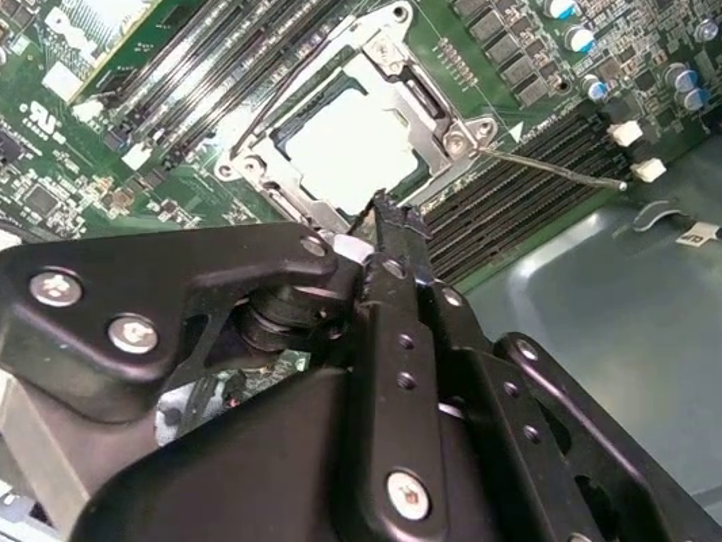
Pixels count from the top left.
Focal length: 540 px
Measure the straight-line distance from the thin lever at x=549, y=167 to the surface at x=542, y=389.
5.3 in

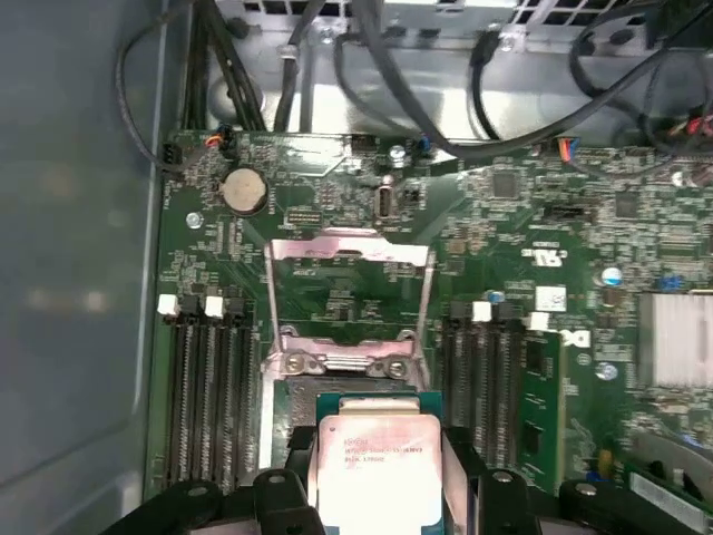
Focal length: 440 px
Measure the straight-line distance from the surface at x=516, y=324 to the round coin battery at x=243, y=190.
5.4 in

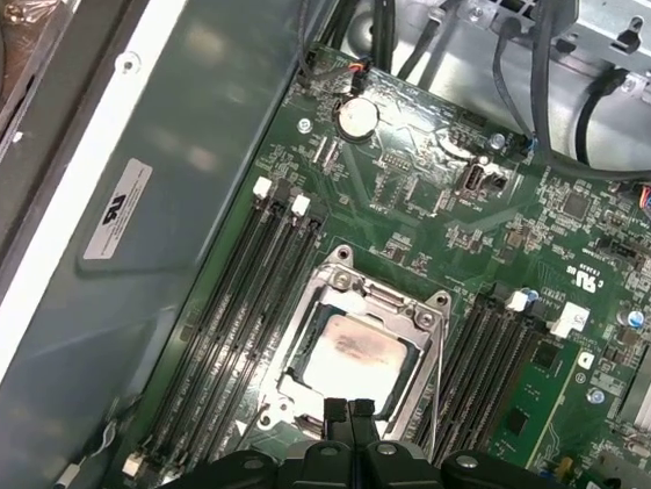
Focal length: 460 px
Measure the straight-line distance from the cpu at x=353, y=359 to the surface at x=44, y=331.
5.7 in

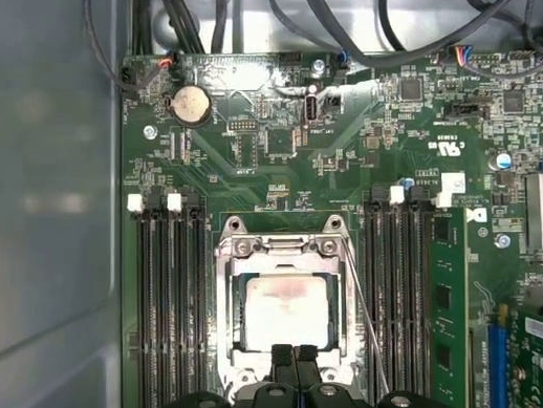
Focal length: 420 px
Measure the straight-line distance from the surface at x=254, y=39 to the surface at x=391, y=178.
4.5 in

